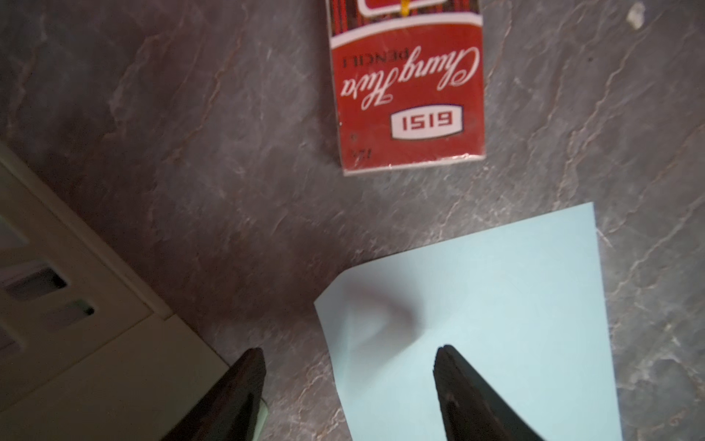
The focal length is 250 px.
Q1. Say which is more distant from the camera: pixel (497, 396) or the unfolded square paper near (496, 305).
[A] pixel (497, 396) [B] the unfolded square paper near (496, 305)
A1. [B]

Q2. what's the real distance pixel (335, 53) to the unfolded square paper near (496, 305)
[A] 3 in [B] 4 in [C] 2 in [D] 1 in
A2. [B]

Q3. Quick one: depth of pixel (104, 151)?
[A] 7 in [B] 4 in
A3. [B]

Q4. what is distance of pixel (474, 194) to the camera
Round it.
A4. 4 in

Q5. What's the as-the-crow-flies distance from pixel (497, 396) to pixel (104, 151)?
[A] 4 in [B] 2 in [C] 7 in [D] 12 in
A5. [C]

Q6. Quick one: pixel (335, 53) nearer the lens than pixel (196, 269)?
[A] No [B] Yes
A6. [B]

